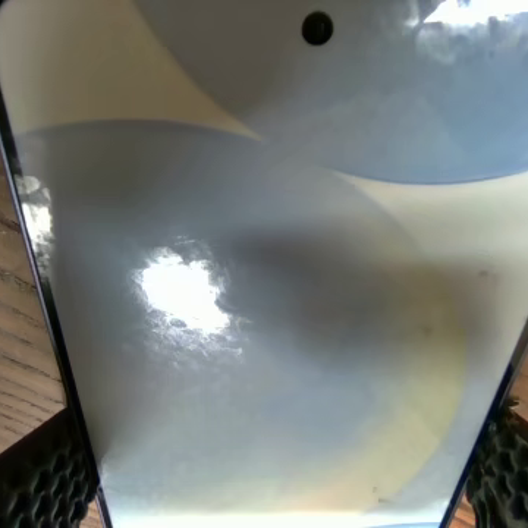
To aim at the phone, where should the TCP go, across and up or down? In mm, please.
Right: 7 mm / up: 56 mm
